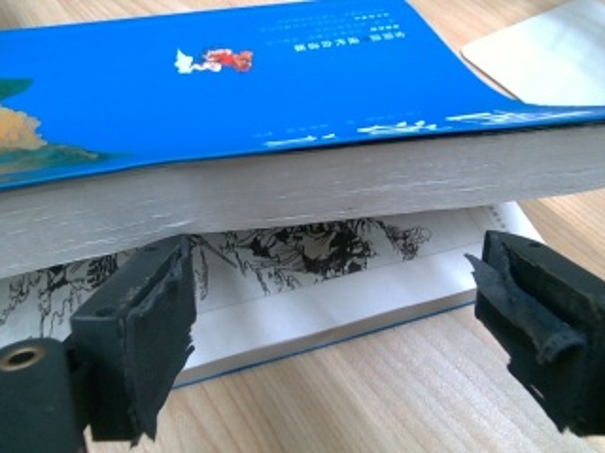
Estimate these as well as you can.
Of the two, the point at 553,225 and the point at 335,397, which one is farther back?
The farther one is the point at 553,225.
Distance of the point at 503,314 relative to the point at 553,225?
Straight line: 126 millimeters.
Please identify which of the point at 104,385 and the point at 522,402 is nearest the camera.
The point at 104,385, by the look of it.
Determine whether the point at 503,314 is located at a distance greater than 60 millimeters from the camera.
Yep.
